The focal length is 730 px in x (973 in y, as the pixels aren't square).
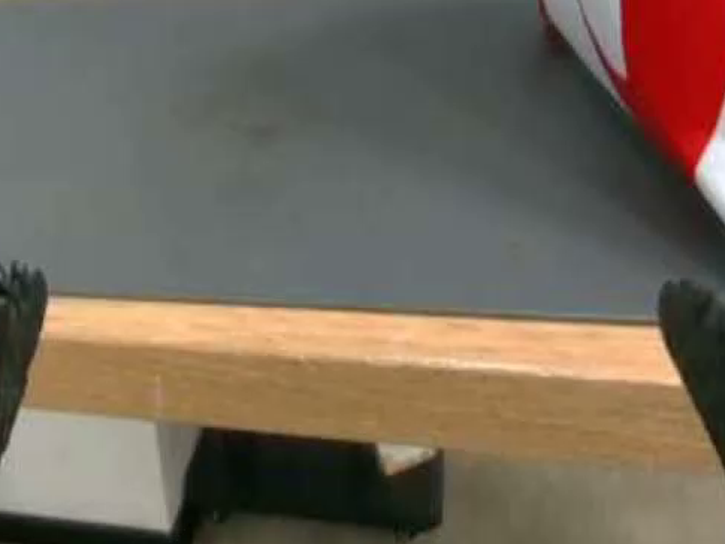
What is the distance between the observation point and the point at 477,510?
135.1 centimetres

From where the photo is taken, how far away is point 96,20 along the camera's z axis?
52.6cm

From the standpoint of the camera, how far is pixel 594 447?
8.08 inches

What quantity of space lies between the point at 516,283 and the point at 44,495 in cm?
125.9

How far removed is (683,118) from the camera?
9.54 inches

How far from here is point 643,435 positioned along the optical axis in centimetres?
20.2

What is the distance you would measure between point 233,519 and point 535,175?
113.7 centimetres

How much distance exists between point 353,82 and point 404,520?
0.969 meters

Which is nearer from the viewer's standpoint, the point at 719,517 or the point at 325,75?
the point at 325,75

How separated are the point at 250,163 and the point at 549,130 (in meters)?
0.133

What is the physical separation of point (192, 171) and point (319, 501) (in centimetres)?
106.9

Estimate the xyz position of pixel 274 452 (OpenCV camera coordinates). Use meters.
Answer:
(-0.165, 0.254, 1.347)

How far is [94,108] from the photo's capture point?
383mm

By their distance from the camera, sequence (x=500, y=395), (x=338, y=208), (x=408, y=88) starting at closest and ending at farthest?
1. (x=500, y=395)
2. (x=338, y=208)
3. (x=408, y=88)

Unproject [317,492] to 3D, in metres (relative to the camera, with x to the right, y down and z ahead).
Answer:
(-0.083, 0.303, 1.321)

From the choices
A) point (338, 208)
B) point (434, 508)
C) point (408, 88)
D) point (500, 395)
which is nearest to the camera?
point (500, 395)

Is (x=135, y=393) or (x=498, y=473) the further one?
(x=498, y=473)

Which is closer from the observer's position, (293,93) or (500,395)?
(500,395)

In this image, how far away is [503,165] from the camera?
0.307 m

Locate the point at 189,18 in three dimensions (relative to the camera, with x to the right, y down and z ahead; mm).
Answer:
(-125, -137, 520)

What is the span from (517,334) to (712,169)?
2.72 inches

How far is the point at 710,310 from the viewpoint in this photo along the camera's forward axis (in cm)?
11.6

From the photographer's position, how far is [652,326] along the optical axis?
217mm
